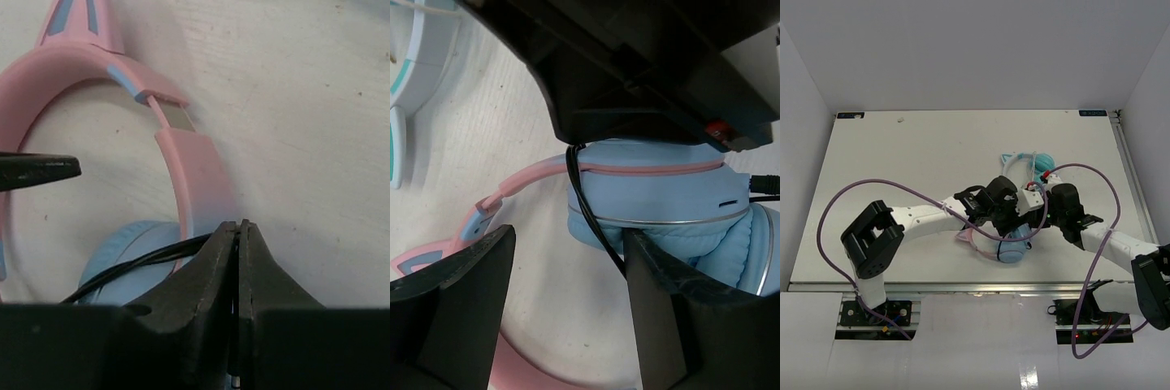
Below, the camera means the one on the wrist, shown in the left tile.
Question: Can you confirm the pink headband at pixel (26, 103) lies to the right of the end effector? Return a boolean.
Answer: false

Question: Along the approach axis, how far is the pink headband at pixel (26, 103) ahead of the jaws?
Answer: around 9.7 cm

